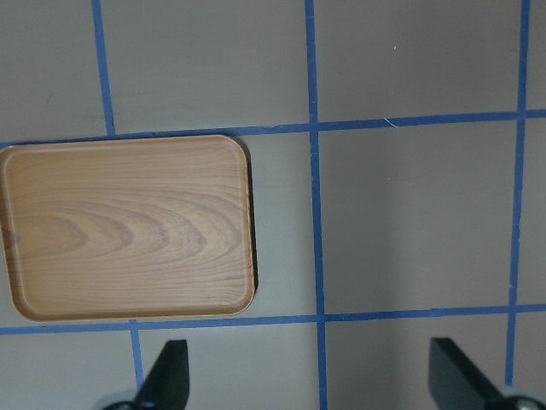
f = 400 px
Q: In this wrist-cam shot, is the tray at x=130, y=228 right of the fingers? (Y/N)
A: N
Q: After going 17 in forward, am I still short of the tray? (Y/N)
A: N
